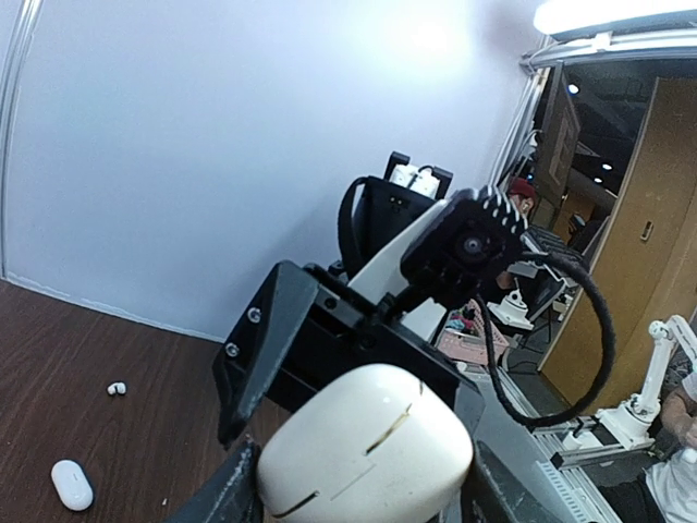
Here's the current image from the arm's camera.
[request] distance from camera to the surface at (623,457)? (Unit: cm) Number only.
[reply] 68.0
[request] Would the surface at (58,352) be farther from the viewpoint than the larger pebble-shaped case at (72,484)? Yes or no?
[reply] Yes.
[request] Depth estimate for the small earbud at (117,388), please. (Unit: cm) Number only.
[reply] 44.9
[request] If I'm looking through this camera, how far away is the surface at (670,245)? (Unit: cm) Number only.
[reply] 182.4
